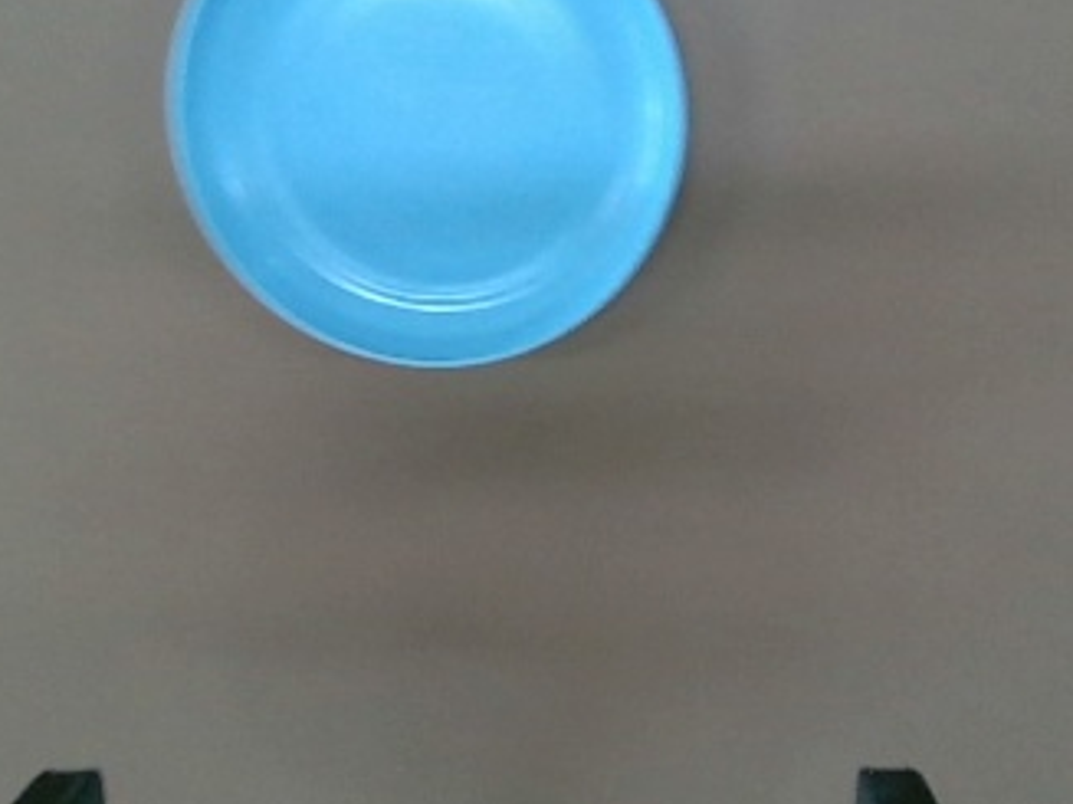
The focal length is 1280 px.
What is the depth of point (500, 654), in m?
0.583
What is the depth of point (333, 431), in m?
0.554
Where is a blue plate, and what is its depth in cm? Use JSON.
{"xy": [428, 90], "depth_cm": 50.1}
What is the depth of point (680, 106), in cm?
47.9
